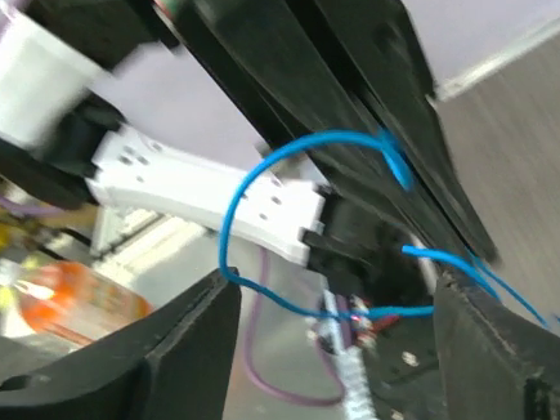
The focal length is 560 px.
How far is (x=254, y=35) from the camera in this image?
164 millimetres

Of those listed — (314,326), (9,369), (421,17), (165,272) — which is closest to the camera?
(314,326)

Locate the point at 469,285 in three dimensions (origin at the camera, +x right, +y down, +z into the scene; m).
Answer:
(0.043, 0.017, 0.122)

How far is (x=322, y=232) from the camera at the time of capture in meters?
0.471

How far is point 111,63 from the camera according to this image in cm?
32.4

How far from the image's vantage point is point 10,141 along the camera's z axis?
44.9cm

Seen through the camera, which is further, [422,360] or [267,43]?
[422,360]

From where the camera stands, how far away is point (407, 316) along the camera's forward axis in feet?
1.752

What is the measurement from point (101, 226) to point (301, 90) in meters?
0.972

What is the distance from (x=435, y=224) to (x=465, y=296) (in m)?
0.065

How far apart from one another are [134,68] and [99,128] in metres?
0.254

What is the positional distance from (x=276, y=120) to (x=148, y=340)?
0.125 m

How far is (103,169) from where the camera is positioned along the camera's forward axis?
19.14 inches

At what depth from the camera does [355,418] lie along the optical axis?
52.1cm

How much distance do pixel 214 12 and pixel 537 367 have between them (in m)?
0.127

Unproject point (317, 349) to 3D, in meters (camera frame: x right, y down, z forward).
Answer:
(0.041, 0.149, 0.592)

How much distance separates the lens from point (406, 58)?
0.171 m

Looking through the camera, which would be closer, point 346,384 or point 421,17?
point 346,384

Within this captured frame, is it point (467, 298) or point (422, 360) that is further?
point (422, 360)

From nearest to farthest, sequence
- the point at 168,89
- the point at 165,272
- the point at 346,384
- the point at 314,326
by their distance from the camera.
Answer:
the point at 346,384, the point at 314,326, the point at 168,89, the point at 165,272

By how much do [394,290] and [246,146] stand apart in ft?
1.236

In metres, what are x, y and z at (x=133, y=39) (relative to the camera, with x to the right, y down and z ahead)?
(-0.073, -0.086, 0.290)

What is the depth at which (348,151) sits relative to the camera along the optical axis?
0.594ft
